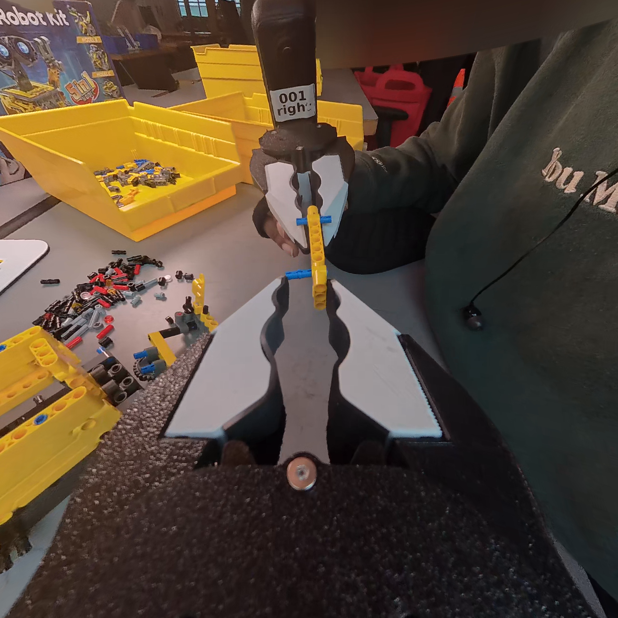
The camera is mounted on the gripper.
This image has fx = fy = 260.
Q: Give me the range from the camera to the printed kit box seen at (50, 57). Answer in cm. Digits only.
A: 44.4
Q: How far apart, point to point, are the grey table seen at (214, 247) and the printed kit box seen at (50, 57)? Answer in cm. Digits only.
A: 48.3
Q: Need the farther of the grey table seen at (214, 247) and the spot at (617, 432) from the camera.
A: grey table seen at (214, 247)
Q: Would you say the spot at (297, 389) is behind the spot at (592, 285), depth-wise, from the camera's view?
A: Yep.
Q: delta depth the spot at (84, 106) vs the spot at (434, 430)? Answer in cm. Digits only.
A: 37.4
